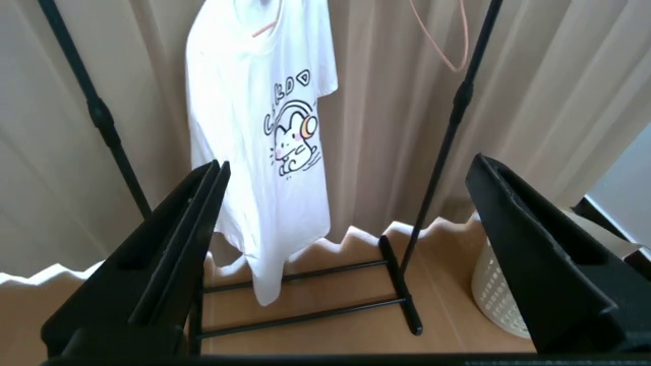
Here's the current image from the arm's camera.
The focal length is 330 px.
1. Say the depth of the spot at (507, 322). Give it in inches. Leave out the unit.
44.5
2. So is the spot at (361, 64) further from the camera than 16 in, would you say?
Yep.
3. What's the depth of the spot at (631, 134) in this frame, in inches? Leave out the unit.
49.8
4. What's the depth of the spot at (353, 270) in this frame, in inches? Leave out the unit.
53.0
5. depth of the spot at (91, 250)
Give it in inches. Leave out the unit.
46.4
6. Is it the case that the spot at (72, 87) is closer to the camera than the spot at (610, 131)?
Yep.
